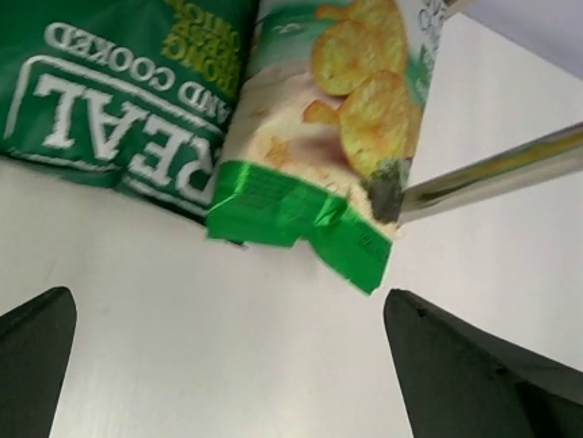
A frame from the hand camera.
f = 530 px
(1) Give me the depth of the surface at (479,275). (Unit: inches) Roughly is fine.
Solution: It's about 22 inches away.
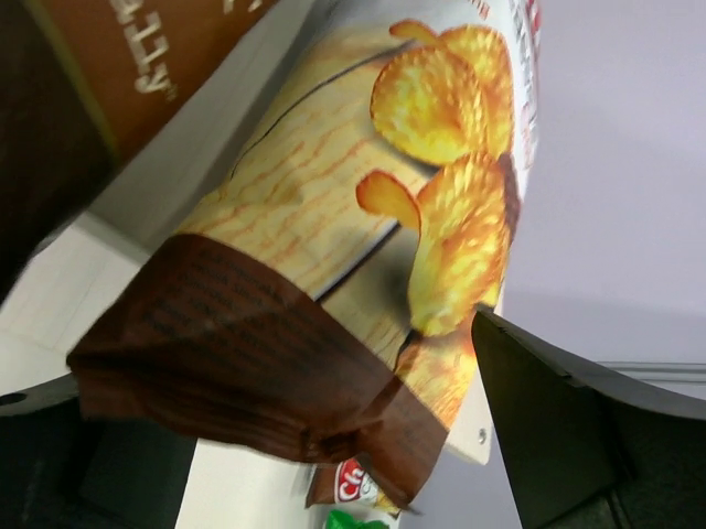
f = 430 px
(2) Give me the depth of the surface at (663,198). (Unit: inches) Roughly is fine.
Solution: It's about 19 inches away.
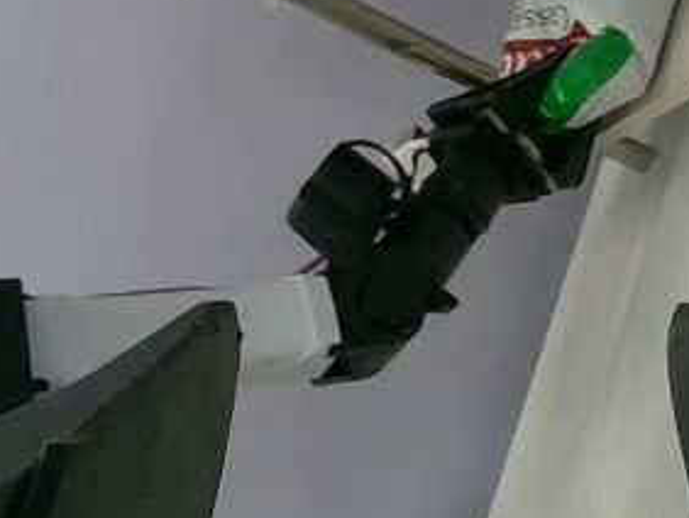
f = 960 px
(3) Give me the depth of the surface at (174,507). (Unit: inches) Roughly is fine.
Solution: It's about 5 inches away.
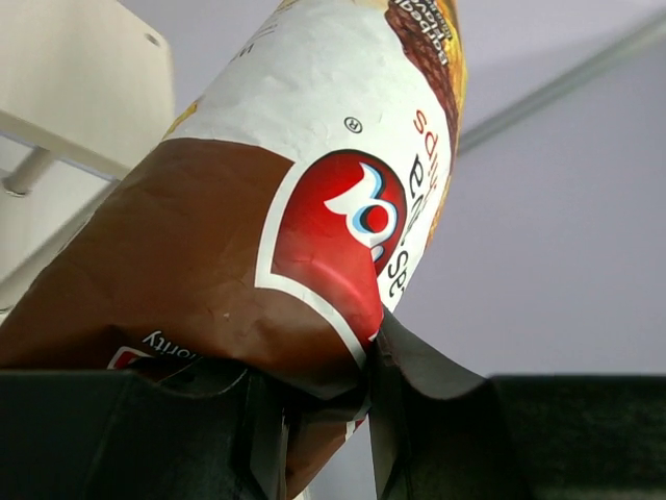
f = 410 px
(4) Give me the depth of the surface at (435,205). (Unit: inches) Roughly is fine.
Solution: It's about 6 inches away.
